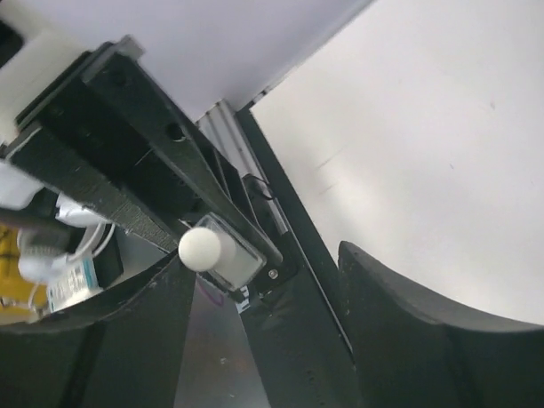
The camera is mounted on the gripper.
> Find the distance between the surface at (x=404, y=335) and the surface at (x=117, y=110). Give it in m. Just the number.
0.146
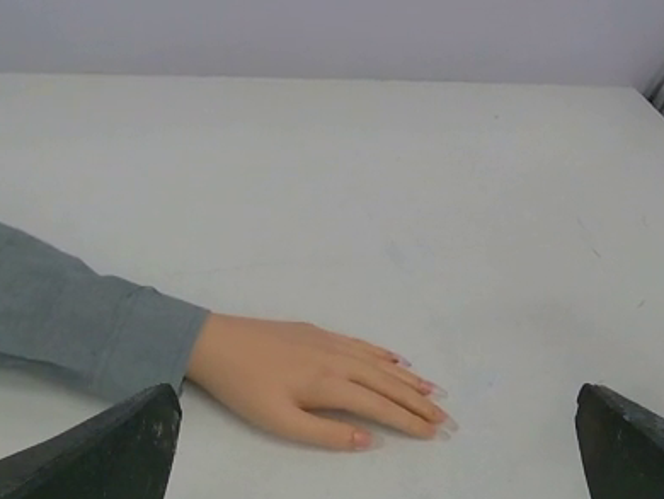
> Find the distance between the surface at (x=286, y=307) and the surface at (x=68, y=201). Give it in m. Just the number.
0.184
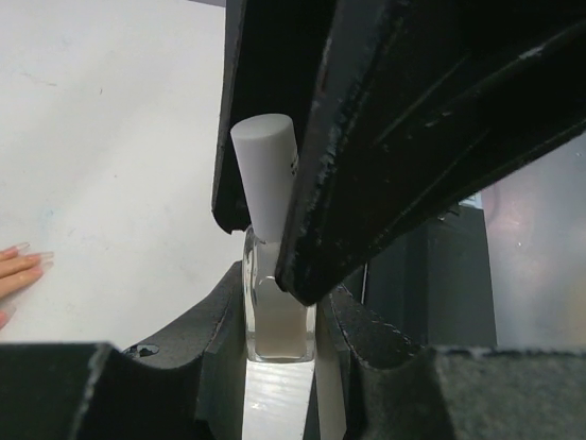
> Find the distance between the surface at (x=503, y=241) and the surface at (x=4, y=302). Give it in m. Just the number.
0.516
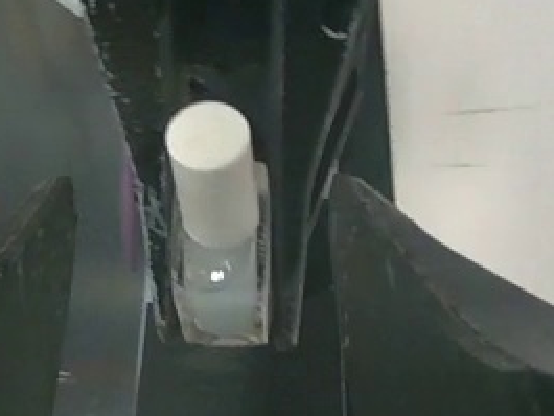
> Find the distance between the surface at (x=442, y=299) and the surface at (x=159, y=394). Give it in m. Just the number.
0.442
